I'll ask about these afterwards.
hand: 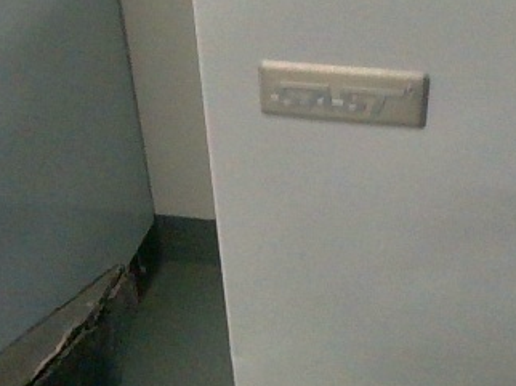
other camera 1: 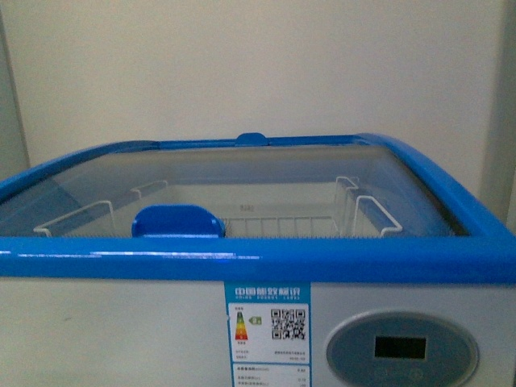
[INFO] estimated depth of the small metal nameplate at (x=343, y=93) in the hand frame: 27.8 cm.
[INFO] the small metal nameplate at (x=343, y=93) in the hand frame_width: 2.6 cm.
